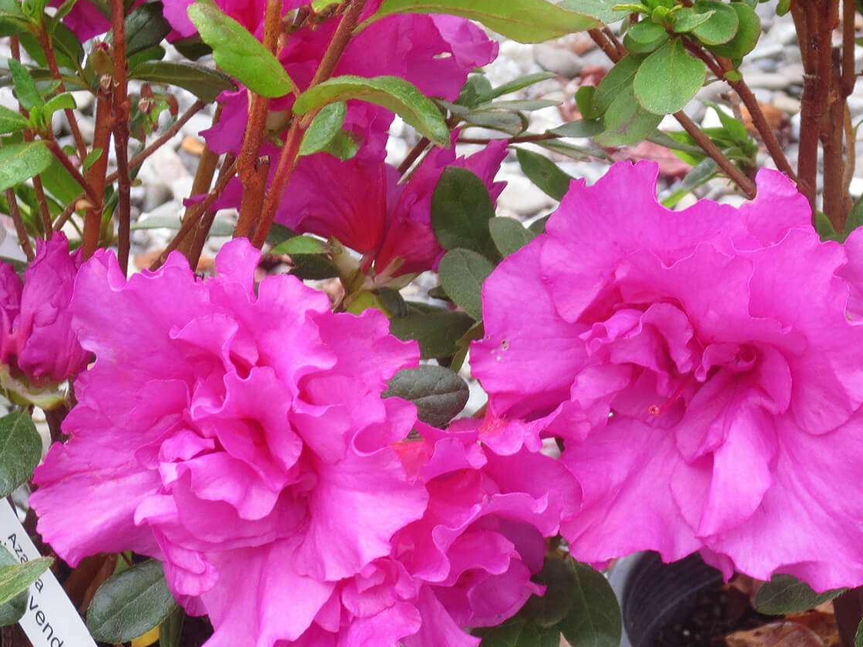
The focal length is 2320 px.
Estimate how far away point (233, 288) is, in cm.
49.0
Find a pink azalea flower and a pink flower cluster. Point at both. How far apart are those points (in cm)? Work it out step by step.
Pink azalea flower: pixel (696, 380), depth ≈ 51.7 cm
Pink flower cluster: pixel (286, 480), depth ≈ 49.5 cm
Gap in the image plane ≈ 9.0 cm
Depth gap = 51.7 - 49.5 = 2.2 cm
Straight-line distance = √(gap in the image plane² + depth gap²) = √(9.0² + 2.2²) = 9.3 cm
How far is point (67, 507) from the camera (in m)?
0.51
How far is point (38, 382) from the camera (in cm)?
55.8
